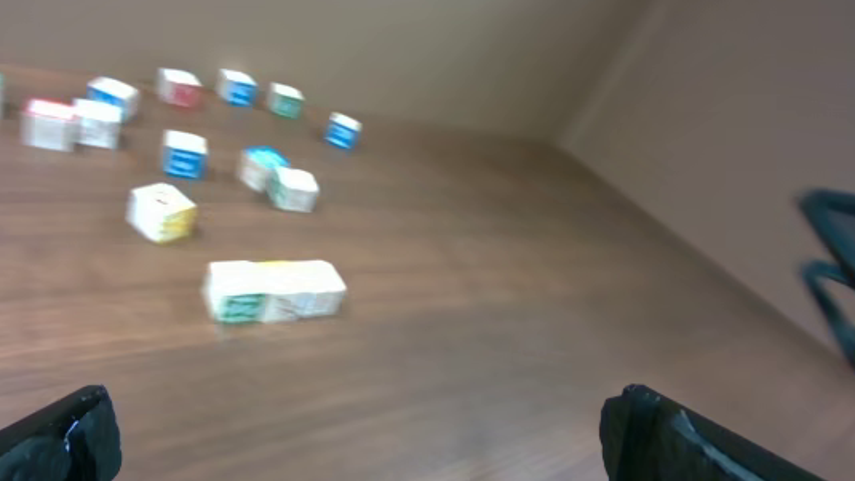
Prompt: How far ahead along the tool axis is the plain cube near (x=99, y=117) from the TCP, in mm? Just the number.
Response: 368

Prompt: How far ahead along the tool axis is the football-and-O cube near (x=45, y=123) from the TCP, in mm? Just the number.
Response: 341

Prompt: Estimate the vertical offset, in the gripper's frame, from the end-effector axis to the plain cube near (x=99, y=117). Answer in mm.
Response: 36 down

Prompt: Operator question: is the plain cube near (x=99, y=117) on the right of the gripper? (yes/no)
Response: no

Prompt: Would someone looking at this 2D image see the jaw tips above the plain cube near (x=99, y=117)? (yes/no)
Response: no

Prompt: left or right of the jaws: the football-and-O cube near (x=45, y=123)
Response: left

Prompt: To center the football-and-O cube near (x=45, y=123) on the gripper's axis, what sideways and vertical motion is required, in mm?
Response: 263 to the left, 34 down

